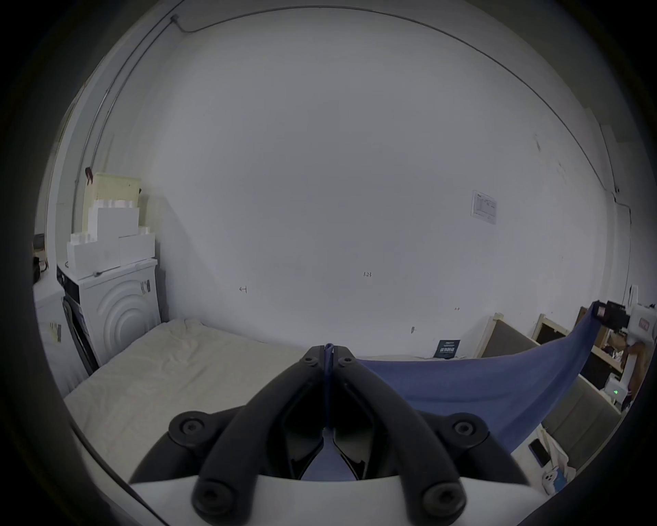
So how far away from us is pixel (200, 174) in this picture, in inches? 35
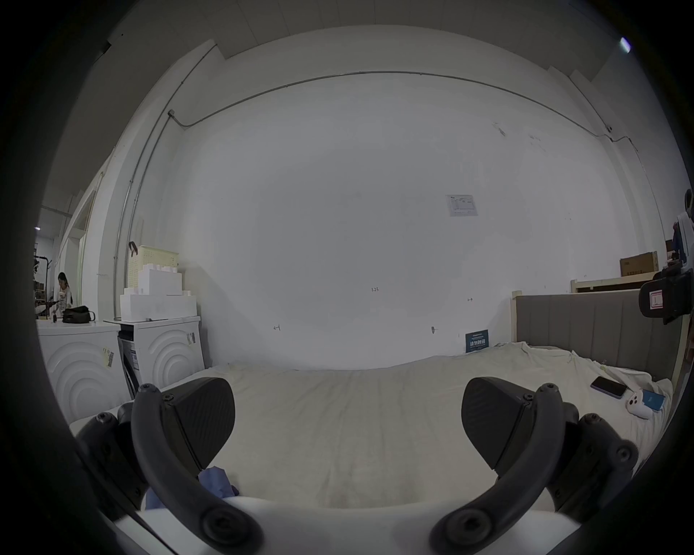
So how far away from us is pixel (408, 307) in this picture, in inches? 47
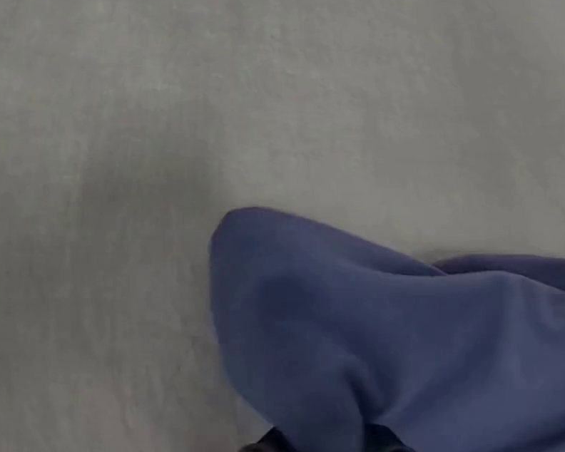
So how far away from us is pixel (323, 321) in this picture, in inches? 4
